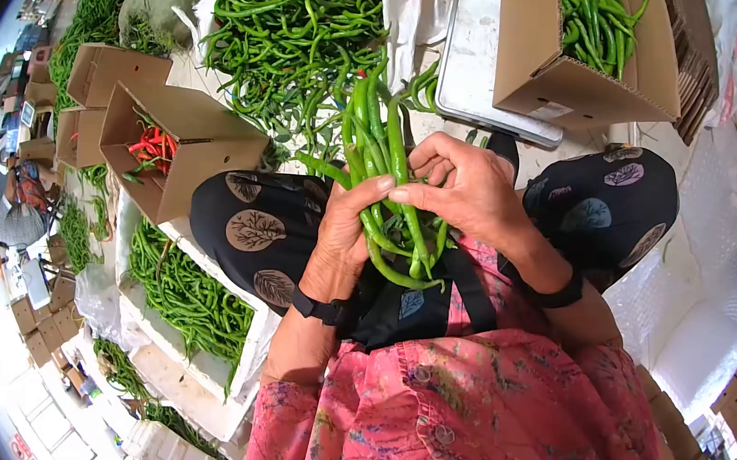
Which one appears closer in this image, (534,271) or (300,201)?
(534,271)

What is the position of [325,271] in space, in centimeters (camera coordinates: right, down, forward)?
(-4.8, 4.6, 31.3)

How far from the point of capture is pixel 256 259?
0.311m

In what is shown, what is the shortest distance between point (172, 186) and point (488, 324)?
1.811ft

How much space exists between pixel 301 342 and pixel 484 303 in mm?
222

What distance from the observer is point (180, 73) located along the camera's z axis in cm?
72.1

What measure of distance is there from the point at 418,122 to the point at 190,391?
1.383 m

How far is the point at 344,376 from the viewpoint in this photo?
27.1cm

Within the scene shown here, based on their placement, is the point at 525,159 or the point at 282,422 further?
the point at 525,159

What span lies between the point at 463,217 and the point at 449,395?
151 mm

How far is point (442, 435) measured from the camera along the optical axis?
14.7cm

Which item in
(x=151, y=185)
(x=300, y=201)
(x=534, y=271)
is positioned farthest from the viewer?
(x=151, y=185)

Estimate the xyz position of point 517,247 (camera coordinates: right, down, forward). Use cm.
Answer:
(12.2, 1.5, 21.1)

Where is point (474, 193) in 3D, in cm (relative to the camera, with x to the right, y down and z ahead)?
(8.6, -3.0, 22.0)

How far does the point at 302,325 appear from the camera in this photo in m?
0.315

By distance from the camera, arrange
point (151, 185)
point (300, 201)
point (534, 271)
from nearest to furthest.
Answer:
point (534, 271), point (300, 201), point (151, 185)

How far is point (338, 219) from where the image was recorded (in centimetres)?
27.9

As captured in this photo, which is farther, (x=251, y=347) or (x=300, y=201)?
(x=251, y=347)

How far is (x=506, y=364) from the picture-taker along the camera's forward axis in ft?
0.685

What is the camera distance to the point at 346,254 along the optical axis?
308mm

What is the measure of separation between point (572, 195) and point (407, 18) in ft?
1.596

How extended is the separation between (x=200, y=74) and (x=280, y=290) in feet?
2.702

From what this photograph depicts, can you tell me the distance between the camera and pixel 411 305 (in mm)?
343
